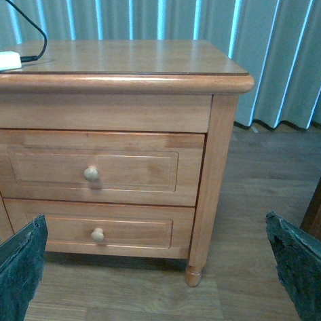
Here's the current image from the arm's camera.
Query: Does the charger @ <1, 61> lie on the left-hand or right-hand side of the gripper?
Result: left
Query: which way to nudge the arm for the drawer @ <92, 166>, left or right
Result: left
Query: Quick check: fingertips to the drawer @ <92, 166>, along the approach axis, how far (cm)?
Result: 32.6 cm
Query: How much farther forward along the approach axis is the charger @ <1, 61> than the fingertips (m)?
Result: 0.325 m
